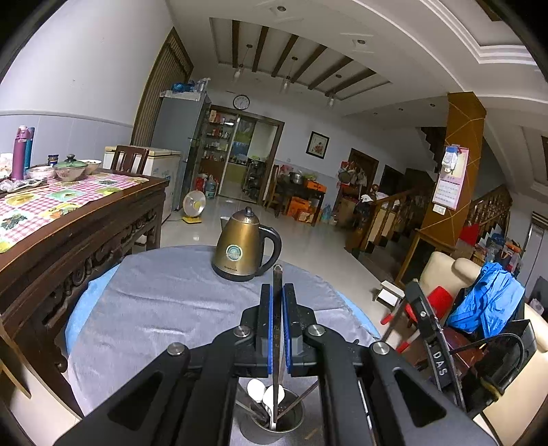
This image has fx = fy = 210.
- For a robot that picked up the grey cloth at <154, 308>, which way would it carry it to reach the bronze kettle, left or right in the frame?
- Right.
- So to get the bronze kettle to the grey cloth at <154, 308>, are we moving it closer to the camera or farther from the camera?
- Closer.
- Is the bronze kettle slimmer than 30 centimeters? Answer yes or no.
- Yes.
